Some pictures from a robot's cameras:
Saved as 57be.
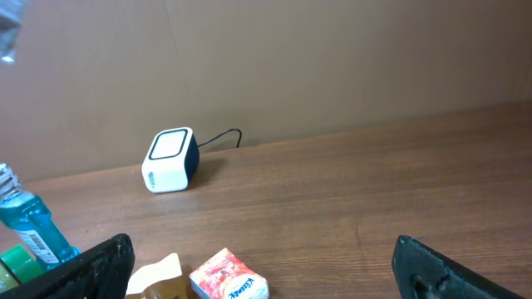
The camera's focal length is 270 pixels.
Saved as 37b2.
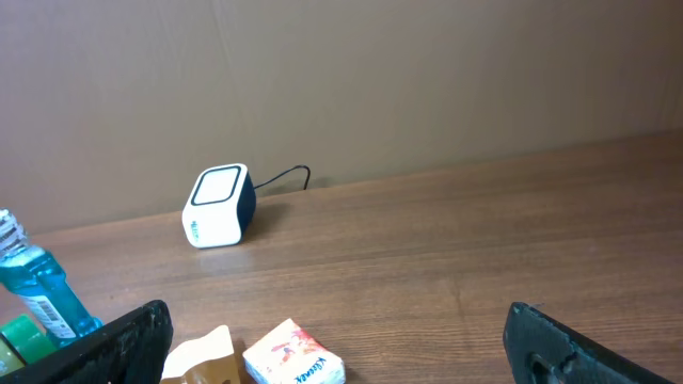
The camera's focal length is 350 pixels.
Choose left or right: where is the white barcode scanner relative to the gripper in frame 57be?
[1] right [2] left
2
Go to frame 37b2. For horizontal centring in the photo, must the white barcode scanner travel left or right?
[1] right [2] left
1
